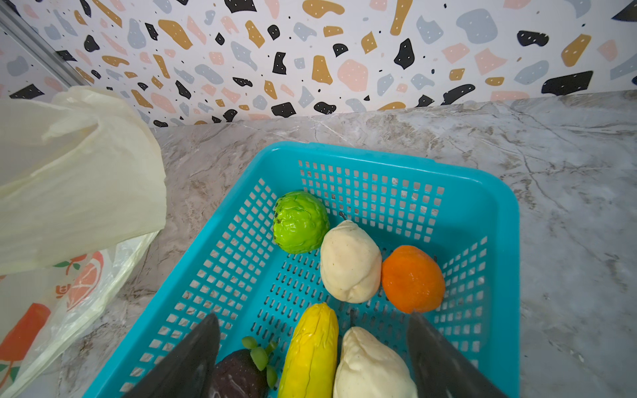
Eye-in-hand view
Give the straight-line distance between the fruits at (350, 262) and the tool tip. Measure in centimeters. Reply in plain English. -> The distance separating the fruits at (350, 262) from the fingertips is 12.5 cm.
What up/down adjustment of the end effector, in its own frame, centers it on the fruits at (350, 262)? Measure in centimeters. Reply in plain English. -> In the end effector's frame, the vertical correction needed to align with the fruits at (350, 262) is 6.2 cm down.
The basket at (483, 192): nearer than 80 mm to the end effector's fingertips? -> no
